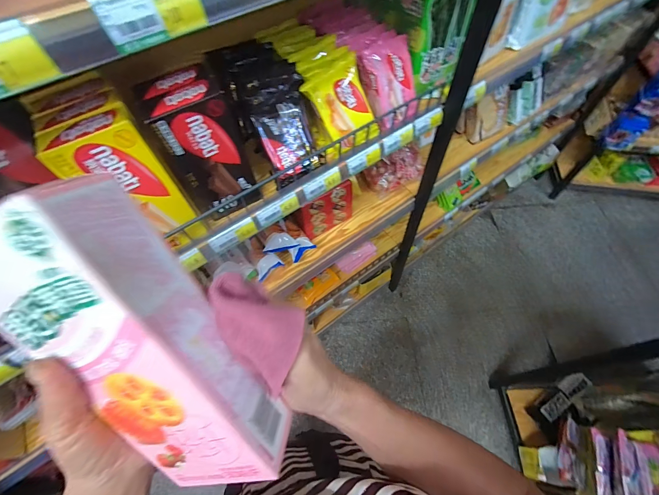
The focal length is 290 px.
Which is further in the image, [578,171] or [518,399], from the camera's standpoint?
[578,171]

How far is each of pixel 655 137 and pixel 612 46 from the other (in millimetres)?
609

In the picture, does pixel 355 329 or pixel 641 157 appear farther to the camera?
pixel 641 157

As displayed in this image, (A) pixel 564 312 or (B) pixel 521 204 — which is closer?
(A) pixel 564 312

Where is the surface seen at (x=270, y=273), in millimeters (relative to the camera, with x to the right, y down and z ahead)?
(-152, 65, 732)

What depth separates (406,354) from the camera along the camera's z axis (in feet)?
4.27

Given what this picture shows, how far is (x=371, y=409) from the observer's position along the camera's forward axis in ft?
0.80

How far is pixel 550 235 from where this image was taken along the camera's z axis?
1.55 m

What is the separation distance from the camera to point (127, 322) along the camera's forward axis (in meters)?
0.15

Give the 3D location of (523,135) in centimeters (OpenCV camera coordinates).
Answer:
(93.3, -53.7, 137.6)

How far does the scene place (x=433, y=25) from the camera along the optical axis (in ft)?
1.66

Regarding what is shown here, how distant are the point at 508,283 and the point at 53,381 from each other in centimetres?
163.4

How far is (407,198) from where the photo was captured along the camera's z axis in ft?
2.82

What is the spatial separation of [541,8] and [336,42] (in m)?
0.51

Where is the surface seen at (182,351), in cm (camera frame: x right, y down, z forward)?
(-8.8, 6.2, 17.1)

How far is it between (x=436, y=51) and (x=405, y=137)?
165 millimetres

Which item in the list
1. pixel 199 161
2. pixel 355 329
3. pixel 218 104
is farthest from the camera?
pixel 355 329

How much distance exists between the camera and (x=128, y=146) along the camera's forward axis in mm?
315

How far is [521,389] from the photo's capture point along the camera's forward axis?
3.494 ft

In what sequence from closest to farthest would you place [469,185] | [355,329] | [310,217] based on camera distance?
[310,217] < [469,185] < [355,329]

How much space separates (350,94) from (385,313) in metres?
1.08

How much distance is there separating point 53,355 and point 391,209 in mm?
777

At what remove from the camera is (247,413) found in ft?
0.66
